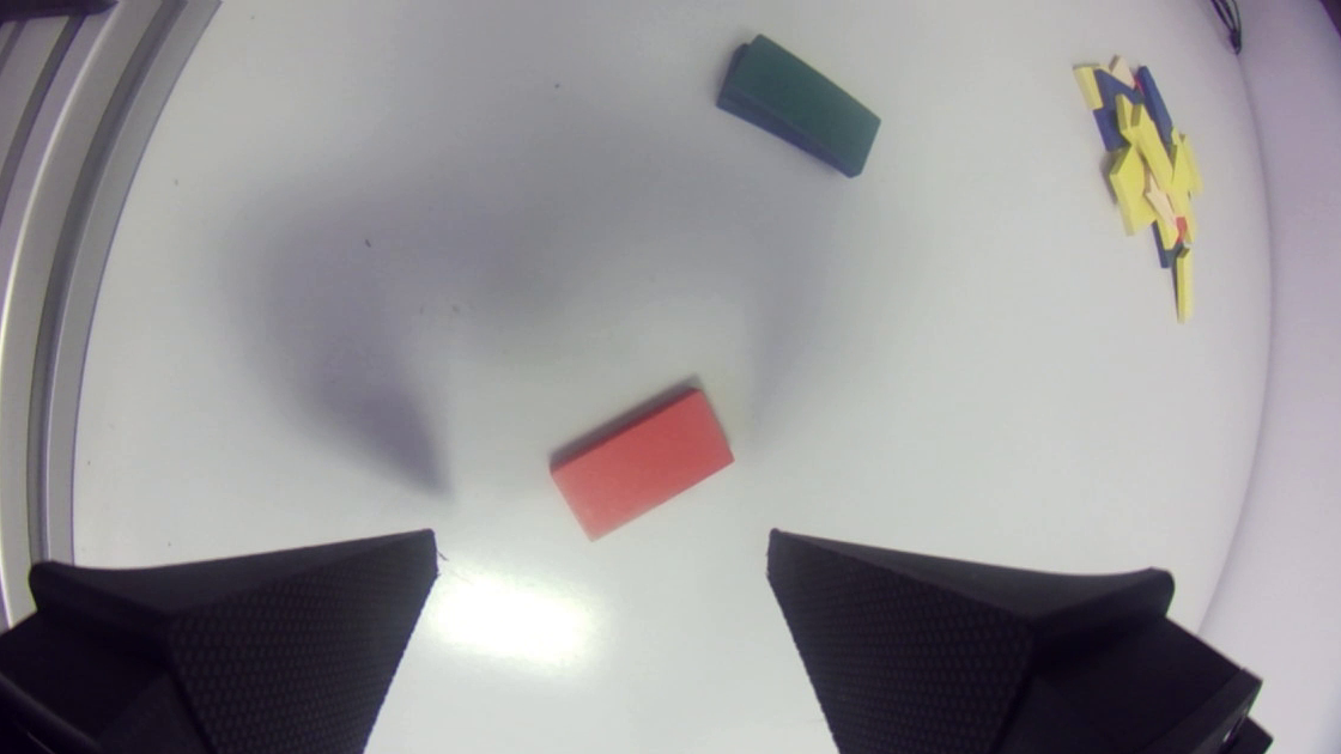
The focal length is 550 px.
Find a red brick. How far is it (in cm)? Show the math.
Location: (642, 460)
Endpoints: (569, 505), (718, 423)
Size in pixels = √((718 - 569)² + (505 - 423)²) = 170 px
Real size ≈ 4.2 cm
Depth = focal length × real size / size in pixels = 550 × 4.2 / 170 = 13.6 cm
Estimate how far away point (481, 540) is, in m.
0.14
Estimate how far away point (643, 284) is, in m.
0.13
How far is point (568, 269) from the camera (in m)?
0.13
